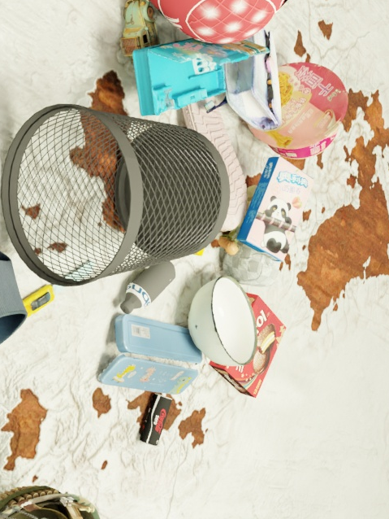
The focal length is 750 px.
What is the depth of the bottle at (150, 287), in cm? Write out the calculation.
Opposite edges: (171, 262), (122, 311)
Actual size: about 10.7 cm
Apparent size = sqrt((171 - 122)^2 + (311 - 262)^2) = 69 px
Distance from the camera = focal length * actual size / apparent size = 750 * 10.7 / 69 = 116.3 cm
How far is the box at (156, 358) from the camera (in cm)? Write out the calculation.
Opposite edges: (115, 338), (202, 358)
Actual size: about 14.3 cm
Apparent size = sqrt((202 - 115)^2 + (358 - 338)^2) = 89 px
Distance from the camera = focal length * actual size / apparent size = 750 * 14.3 / 89 = 120.5 cm
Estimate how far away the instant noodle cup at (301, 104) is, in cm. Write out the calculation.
Opposite edges: (324, 66), (280, 155)
Actual size: about 17.6 cm
Apparent size = sqrt((324 - 280)^2 + (155 - 66)^2) = 99 px
Distance from the camera = focal length * actual size / apparent size = 750 * 17.6 / 99 = 133.3 cm
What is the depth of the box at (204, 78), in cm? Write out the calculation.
Opposite edges: (135, 78), (267, 51)
Actual size: about 19.6 cm
Apparent size = sqrt((267 - 135)^2 + (78 - 51)^2) = 135 px
Distance from the camera = focal length * actual size / apparent size = 750 * 19.6 / 135 = 108.9 cm
